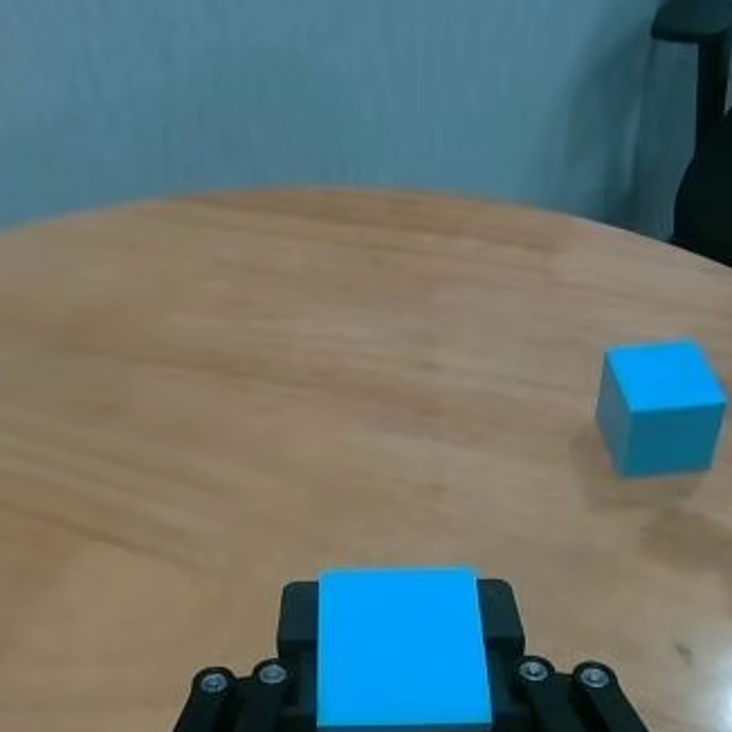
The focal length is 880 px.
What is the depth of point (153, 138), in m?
0.560
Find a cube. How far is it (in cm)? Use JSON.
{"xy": [405, 699], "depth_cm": 14.3}
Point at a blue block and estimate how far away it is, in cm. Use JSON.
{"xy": [659, 396], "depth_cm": 26.9}
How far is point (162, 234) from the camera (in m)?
0.424
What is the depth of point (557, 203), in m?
1.141
